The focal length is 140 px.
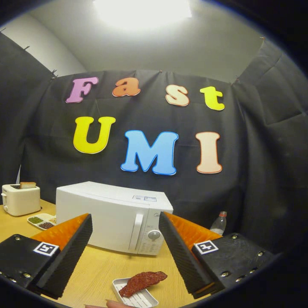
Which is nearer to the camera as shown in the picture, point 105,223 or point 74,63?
point 105,223

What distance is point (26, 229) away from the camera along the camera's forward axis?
0.980 feet

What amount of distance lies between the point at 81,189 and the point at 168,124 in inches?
26.45

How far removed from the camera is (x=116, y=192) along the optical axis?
508 millimetres

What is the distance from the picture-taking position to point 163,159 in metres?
0.821

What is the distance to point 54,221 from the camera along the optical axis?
0.460 meters

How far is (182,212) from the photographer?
0.718 metres

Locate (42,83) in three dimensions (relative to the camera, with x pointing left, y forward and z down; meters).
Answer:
(0.971, 0.818, -0.781)

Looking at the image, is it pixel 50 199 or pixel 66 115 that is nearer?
pixel 50 199

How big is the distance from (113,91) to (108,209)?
3.196 feet

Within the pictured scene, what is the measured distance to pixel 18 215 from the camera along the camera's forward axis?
351 millimetres

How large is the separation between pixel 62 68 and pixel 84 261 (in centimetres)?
237.7

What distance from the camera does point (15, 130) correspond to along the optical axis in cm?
64.3

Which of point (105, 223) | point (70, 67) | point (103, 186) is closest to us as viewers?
point (105, 223)

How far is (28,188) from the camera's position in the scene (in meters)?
0.455

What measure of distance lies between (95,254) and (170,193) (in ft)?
1.750

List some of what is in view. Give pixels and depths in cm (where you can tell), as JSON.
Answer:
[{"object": "cream toaster", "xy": [21, 199], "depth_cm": 38.6}, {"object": "vertical handle", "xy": [136, 233], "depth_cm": 35.1}, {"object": "small white tray", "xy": [141, 298]}, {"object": "white microwave", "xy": [110, 216], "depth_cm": 36.5}, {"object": "clear bottle", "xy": [219, 222]}]

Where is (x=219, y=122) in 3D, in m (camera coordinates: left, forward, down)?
(-0.461, 0.880, -0.251)
